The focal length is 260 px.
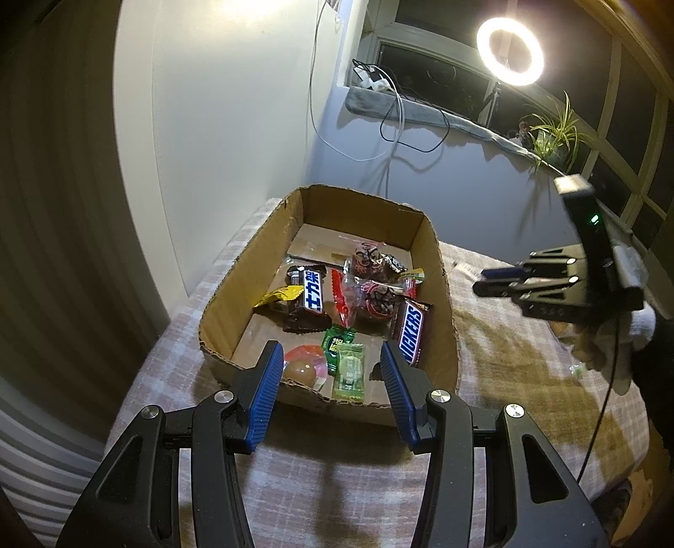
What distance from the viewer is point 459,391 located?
0.206m

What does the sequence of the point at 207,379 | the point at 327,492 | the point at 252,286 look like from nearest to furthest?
the point at 327,492, the point at 207,379, the point at 252,286

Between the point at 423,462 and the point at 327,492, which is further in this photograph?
the point at 423,462

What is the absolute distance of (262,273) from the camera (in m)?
0.241

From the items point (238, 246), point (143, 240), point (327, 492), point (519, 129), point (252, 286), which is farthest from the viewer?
point (519, 129)

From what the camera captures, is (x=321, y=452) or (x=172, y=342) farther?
(x=172, y=342)

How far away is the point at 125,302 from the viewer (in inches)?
8.54

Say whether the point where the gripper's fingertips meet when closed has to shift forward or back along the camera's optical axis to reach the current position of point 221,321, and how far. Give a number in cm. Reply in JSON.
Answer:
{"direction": "forward", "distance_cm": 4.4}

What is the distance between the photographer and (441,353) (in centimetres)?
18.1

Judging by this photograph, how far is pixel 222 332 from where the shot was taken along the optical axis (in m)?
0.175

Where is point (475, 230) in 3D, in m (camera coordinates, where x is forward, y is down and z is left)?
(0.758, -0.167, -0.474)

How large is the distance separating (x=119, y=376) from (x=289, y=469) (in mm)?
303

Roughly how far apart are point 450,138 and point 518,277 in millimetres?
570

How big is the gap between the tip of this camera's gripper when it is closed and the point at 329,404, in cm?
3.3

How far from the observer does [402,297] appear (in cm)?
21.9

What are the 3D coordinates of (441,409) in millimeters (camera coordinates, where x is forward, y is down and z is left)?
(67, 39, -33)

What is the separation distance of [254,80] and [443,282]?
1.009ft

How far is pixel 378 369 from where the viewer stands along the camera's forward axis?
8.09 inches

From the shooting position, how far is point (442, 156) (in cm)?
64.0

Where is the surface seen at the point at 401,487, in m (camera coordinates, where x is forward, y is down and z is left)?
(0.139, 0.148, -0.050)

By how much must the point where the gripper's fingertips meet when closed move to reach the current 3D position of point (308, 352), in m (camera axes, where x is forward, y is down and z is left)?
(0.064, 0.020, 0.018)

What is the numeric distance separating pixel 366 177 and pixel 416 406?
0.754 metres

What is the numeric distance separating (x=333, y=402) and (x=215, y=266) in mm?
216

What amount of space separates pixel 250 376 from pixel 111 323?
0.955ft

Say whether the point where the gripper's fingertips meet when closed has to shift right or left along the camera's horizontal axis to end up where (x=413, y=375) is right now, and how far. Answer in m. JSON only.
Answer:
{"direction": "right", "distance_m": 0.030}

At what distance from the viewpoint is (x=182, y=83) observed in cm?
13.3

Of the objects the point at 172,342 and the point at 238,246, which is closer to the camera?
the point at 172,342
